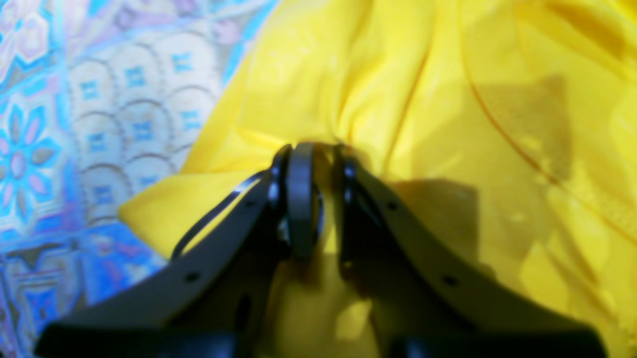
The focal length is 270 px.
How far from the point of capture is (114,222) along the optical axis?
5.73 inches

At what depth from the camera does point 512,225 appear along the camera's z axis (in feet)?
0.337

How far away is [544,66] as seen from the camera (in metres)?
0.105

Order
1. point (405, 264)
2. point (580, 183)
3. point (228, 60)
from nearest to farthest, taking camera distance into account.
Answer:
point (405, 264)
point (580, 183)
point (228, 60)

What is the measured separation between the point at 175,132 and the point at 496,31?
14.9 centimetres

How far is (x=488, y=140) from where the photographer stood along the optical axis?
0.105m

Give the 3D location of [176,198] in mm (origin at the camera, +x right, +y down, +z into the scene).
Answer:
(-63, 8, 121)

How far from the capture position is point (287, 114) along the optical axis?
0.116 m

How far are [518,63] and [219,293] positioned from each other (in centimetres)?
12.8

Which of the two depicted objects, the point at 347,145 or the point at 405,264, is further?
the point at 347,145

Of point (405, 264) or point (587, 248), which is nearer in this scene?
point (405, 264)

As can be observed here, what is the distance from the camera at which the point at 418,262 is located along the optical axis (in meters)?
0.061

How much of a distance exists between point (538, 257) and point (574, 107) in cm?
6.0

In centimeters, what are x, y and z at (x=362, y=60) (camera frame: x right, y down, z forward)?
(1.8, -4.9, 11.1)

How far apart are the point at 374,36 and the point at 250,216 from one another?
0.087m

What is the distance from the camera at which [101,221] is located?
14.7cm

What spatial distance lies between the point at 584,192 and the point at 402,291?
0.289ft

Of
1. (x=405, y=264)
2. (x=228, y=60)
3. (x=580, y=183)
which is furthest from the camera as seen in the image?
(x=228, y=60)

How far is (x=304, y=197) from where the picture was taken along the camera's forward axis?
9.0 cm

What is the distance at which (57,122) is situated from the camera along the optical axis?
0.487ft

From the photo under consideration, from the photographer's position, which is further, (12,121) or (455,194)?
(12,121)

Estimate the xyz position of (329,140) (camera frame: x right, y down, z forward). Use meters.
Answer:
(0.004, -0.017, 0.116)

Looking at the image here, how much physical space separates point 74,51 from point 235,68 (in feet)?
0.304
